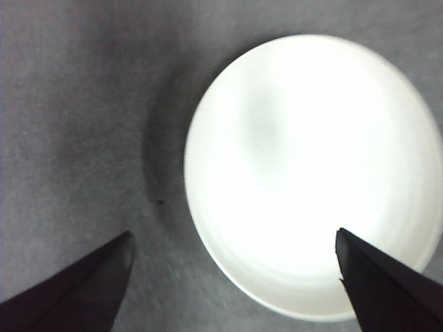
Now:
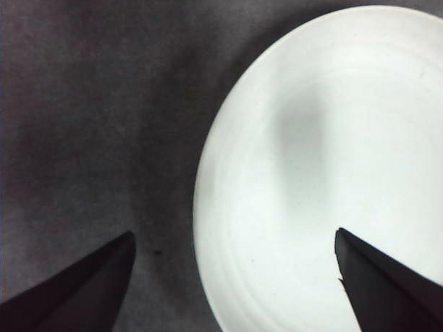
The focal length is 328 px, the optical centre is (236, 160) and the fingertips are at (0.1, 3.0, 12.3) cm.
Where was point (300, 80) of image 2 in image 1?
[258, 86]
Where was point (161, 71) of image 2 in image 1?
[163, 78]
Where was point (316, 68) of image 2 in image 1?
[269, 78]
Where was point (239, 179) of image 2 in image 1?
[217, 152]
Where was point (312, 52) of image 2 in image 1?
[265, 66]
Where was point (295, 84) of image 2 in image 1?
[255, 89]
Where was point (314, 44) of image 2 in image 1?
[267, 60]
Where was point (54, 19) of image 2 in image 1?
[92, 47]
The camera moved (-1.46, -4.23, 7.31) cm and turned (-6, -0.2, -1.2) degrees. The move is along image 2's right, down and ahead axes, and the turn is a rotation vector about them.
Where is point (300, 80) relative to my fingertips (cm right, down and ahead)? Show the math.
Same point in image 1: (258, 86)
Lens distortion: small
Without the rotation = (258, 86) rotated by (6, 0.2, 1.2) degrees = (262, 49)
Shift in x = 262 - 300 = -38 px
Pixels from centre = 262 - 236 = 26 px
Depth = (focal length × move right - pixels from centre × move ahead) / shift = (328 × (-1.46) - 26 × 7.31) / (-38) = (-478.88 - 190.06) / (-38) = -668.94 / (-38) = 17.6 cm
Right of the camera = (x - centre x) × depth / focal length = (300 - 236) × 17.6 / 328 = 3.4 cm
Down from the camera = (y - centre y) × depth / focal length = (80 - 160) × 17.6 / 328 = -4.3 cm
From the fingertips = (right, down, depth) - fingertips = (3.4, -4.3, 17.6) - (0.1, 3.0, 12.3) = (3.3, -7.3, 5.3) cm
Is that point where the fingertips would close? no
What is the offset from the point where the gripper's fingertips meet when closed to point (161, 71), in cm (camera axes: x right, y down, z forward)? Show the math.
Same point in image 1: (163, 78)
Lens distortion: small
Without the rotation = (163, 78) rotated by (6, 0.2, 1.2) degrees = (164, 39)
Shift in y = 39 - 71 = -32 px
Pixels from centre = 39 - 160 = -121 px
Depth = (focal length × move down - pixels from centre × move ahead) / shift = (328 × (-4.23) - (-121) × 7.31) / (-32) = (-1387.44 - (-884.51)) / (-32) = -502.93 / (-32) = 15.7 cm
Right of the camera = (x - centre x) × depth / focal length = (161 - 236) × 15.7 / 328 = -3.6 cm
Down from the camera = (y - centre y) × depth / focal length = (71 - 160) × 15.7 / 328 = -4.3 cm
From the fingertips = (right, down, depth) - fingertips = (-3.6, -4.3, 15.7) - (0.1, 3.0, 12.3) = (-3.7, -7.3, 3.4) cm
Is that point where the fingertips would close? no
